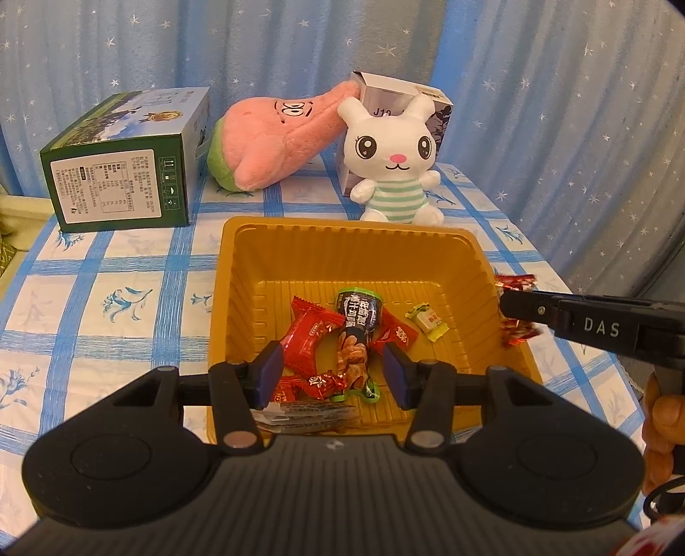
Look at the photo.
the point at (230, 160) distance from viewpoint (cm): 39
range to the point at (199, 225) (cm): 39
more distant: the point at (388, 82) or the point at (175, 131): point at (388, 82)
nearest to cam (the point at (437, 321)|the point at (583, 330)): point at (583, 330)
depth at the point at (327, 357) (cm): 28
